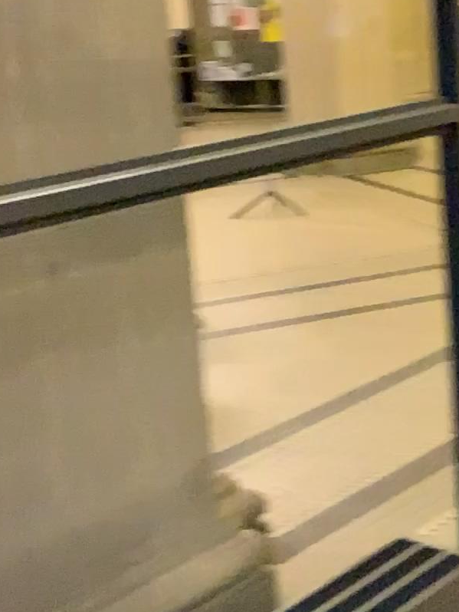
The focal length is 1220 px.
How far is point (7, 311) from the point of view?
242 cm

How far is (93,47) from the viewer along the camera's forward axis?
2505mm

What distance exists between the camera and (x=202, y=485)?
3.01m

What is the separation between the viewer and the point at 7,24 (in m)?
2.34

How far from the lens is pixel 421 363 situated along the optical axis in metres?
4.73

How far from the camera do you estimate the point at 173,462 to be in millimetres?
2828

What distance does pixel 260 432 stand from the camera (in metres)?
4.04

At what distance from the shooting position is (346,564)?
3169 mm

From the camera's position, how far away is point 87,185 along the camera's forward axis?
78.9 inches
